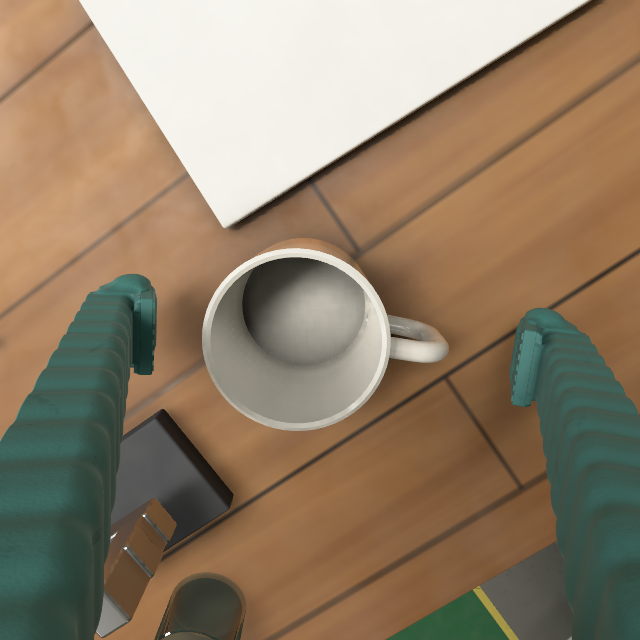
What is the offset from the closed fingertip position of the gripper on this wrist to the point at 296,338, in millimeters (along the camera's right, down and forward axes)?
(-23, 5, 51)

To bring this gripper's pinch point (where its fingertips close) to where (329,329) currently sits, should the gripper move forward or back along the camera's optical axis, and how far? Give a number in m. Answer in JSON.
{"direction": "forward", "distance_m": 0.050}

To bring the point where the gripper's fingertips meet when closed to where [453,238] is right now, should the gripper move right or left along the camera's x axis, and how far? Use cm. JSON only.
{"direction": "right", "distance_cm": 7.6}

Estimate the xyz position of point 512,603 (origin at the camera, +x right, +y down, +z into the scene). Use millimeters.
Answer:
(338, 498, 968)

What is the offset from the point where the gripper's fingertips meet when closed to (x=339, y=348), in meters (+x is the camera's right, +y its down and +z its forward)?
(0.005, 0.011, 0.053)

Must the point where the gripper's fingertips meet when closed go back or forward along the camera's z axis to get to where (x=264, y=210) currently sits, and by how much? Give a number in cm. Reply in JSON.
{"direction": "forward", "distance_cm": 4.0}

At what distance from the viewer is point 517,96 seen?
0.33 meters

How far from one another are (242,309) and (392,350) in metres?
0.12

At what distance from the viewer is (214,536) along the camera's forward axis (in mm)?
393

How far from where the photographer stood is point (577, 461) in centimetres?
13.7

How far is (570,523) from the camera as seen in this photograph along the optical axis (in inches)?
5.31

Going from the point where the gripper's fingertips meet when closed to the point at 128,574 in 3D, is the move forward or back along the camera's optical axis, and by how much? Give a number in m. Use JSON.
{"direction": "back", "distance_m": 0.042}

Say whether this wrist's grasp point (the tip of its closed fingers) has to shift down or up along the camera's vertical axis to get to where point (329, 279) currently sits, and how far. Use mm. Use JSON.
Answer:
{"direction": "up", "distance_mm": 32}

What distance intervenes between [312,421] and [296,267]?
0.11 meters

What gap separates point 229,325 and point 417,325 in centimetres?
10.9

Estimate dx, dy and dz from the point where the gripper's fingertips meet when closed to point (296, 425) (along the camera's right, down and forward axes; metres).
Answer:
(-0.020, 0.045, -0.031)

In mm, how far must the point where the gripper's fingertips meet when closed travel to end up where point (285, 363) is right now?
65

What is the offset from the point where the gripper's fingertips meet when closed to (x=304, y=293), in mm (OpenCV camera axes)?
(-18, -24, 45)

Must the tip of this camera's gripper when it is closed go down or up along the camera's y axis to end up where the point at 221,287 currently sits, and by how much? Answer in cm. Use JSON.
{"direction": "up", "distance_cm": 2.2}

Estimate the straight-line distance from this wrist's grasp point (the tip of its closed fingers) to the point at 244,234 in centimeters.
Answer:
9.3
